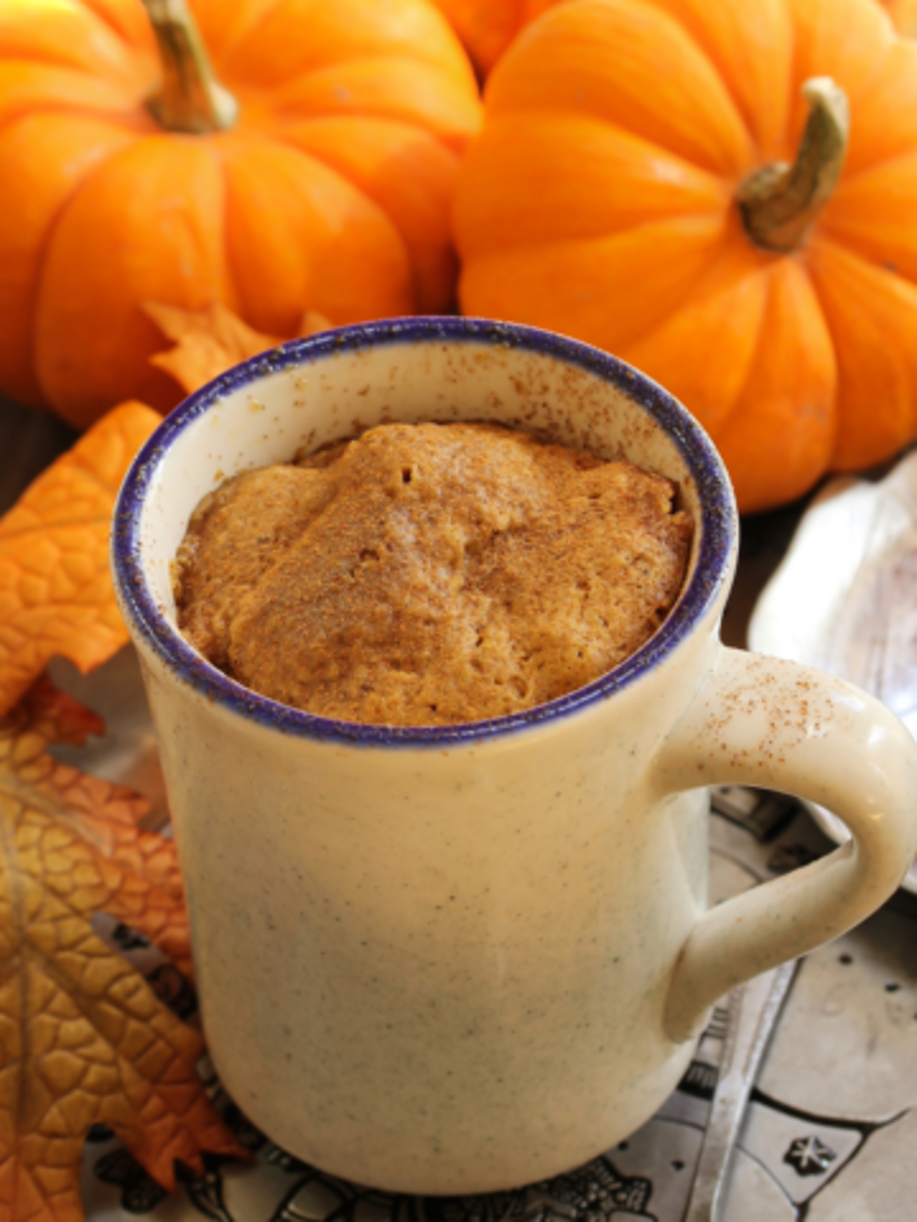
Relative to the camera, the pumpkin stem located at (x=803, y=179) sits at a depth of 35 cm.
